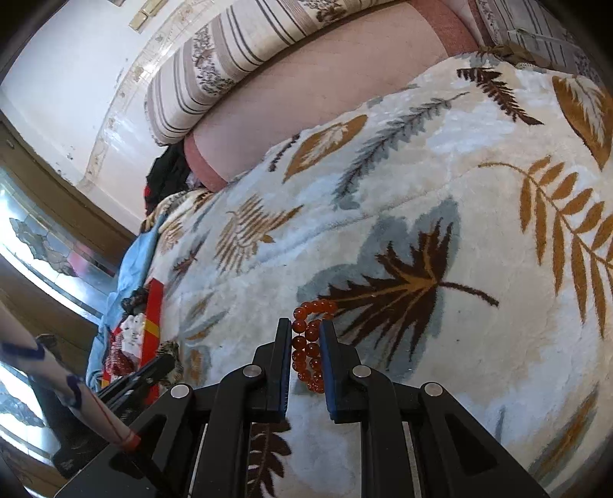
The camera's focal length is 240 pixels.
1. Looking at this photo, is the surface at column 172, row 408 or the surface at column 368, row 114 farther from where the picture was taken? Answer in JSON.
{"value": "surface at column 368, row 114"}
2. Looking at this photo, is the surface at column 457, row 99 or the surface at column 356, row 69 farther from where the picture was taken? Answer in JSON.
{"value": "surface at column 356, row 69"}
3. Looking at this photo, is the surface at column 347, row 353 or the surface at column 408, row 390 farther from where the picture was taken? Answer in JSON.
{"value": "surface at column 347, row 353"}
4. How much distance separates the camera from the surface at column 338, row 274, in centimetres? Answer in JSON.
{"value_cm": 18.3}
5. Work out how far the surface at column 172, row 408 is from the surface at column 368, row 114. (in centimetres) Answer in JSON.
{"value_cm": 40.0}
